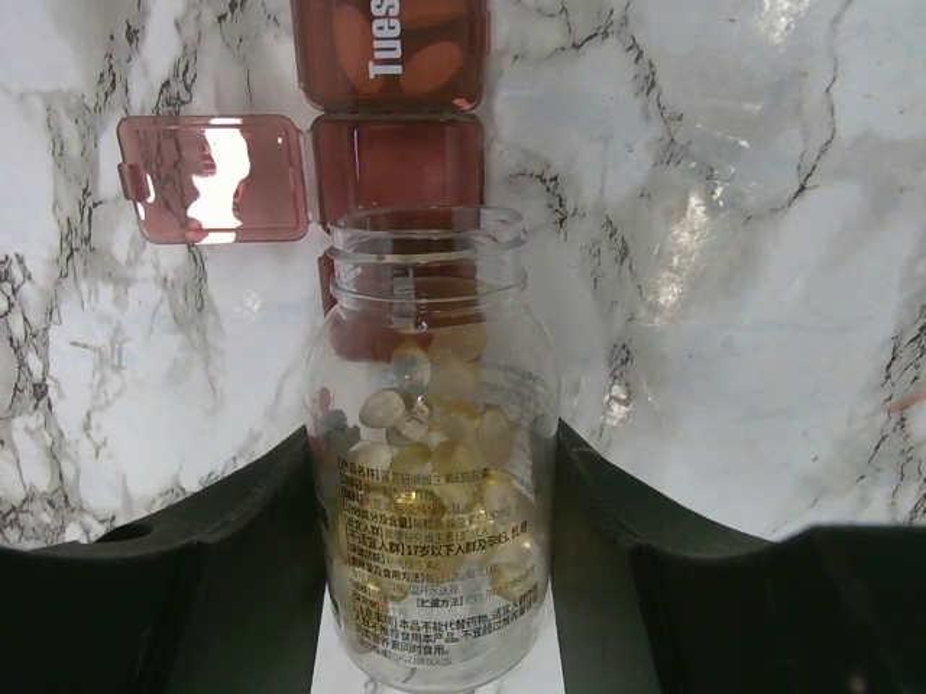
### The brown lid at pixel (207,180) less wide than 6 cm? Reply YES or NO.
YES

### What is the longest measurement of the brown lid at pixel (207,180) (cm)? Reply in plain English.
3.9 cm or so.

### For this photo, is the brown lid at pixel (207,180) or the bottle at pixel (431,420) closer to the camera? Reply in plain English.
Closer: the bottle

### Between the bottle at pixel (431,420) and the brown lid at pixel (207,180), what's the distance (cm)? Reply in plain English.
Around 7.7 cm.

